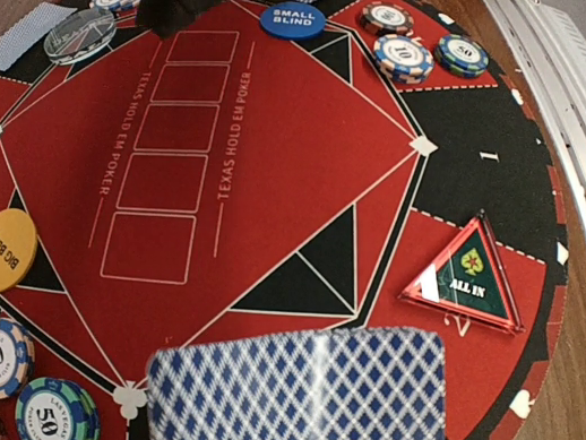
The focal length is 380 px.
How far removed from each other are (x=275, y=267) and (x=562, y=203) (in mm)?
186

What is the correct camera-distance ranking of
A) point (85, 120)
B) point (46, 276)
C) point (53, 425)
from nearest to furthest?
point (53, 425) < point (46, 276) < point (85, 120)

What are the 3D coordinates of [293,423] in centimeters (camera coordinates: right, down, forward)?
(0.0, 3.3, 5.6)

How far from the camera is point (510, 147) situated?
0.218 m

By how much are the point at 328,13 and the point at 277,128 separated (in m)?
0.128

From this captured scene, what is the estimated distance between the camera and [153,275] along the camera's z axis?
0.567ft

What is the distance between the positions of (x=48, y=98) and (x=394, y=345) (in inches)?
10.63

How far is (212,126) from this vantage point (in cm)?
21.2

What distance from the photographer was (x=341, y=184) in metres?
0.198

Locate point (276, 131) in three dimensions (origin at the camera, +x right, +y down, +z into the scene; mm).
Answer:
(-10, -50, 212)

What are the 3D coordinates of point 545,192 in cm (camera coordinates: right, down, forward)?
(16.0, -2.0, 20.5)

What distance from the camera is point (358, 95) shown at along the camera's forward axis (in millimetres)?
228

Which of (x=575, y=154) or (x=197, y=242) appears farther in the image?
(x=575, y=154)

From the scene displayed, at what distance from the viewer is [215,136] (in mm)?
209

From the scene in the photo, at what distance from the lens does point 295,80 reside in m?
0.231

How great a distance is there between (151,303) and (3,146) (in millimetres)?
161

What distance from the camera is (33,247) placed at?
171 mm

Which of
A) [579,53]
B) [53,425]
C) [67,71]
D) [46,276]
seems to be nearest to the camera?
[53,425]

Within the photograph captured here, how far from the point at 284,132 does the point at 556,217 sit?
17.4 cm

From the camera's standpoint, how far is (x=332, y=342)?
60 millimetres

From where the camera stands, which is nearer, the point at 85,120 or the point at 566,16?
the point at 85,120

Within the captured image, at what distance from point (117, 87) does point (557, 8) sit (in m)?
0.464

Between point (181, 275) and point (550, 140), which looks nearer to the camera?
point (181, 275)
